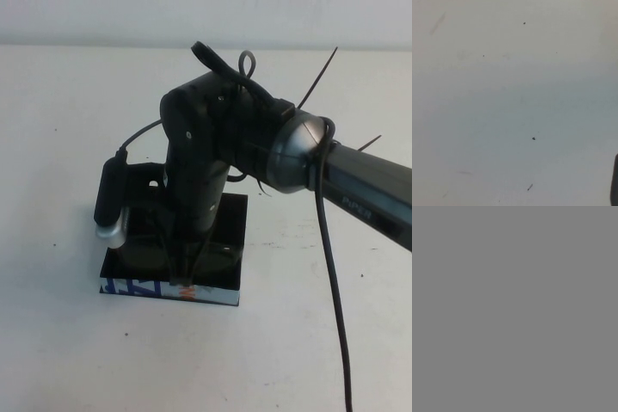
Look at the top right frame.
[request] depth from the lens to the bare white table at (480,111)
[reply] approx. 34.4cm
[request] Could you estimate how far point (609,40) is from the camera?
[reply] approx. 38.9cm
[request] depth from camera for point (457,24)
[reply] approx. 46.9cm
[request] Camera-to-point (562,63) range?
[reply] approx. 37.4cm
